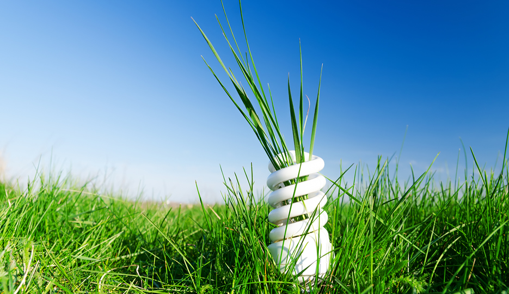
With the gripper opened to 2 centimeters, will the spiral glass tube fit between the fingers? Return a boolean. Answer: False
